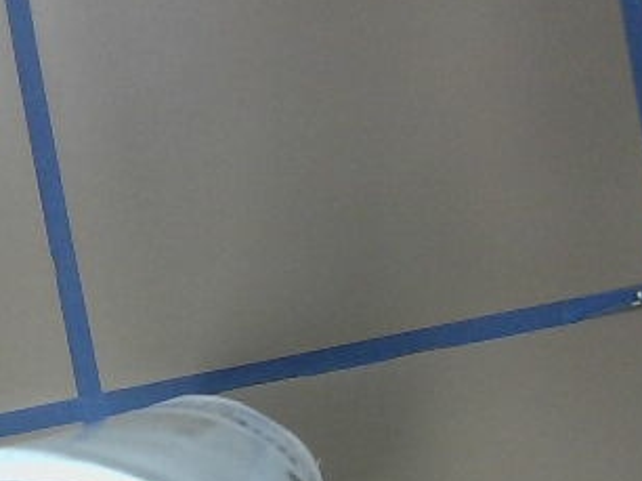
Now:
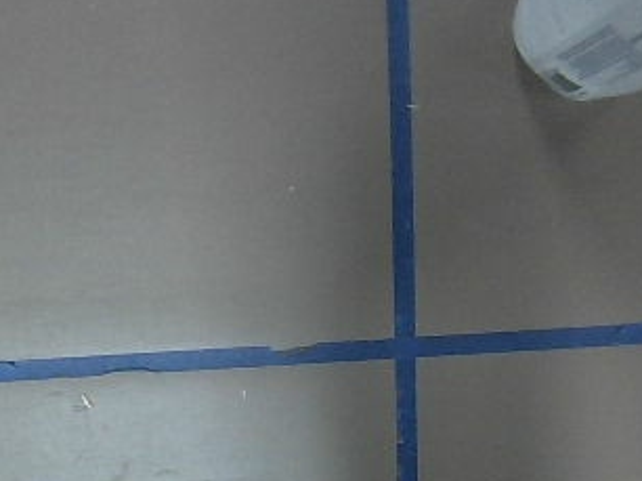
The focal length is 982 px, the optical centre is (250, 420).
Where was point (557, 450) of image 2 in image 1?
out of view
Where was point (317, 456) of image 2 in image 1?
out of view
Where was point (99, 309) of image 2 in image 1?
out of view
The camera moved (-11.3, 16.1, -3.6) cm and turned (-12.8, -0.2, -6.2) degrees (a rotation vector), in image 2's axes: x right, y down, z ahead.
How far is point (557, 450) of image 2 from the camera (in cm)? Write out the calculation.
Same point in image 1: out of view, so can't triangulate
Depth by eye ≈ 47.4 cm
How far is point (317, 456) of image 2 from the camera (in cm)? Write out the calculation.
Same point in image 1: out of view, so can't triangulate
Depth by eye ≈ 47.8 cm
